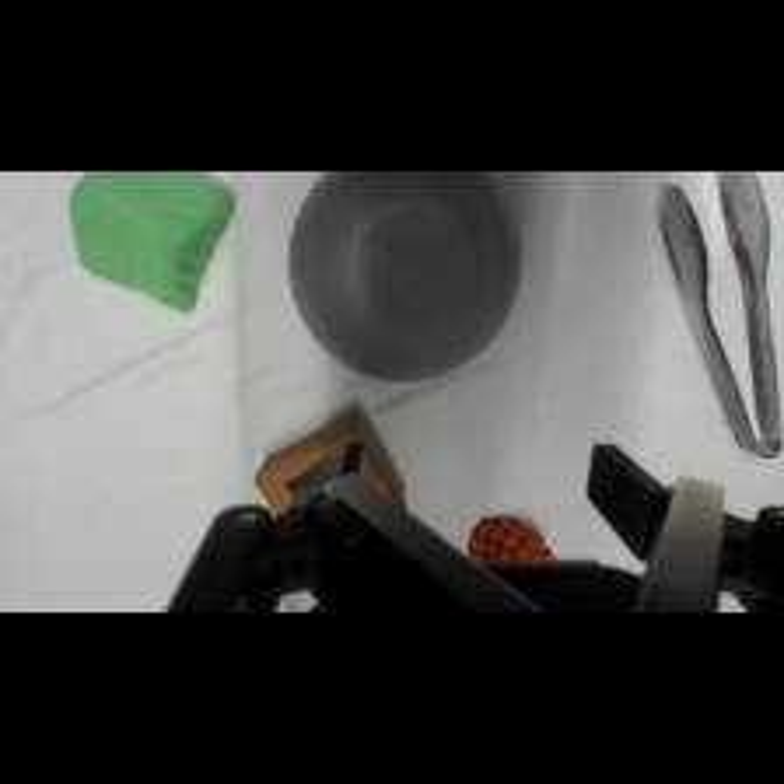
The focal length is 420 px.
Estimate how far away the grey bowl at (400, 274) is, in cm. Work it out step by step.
Real size ~ 15.4 cm
Opposite edges: (292, 276), (519, 276)
Apparent size = 519 - 292 = 227 px
Distance from the camera = focal length * real size / apparent size = 420 * 15.4 / 227 = 28.5 cm
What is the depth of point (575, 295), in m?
0.33
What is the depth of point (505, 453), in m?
0.36
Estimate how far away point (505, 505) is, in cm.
37.5
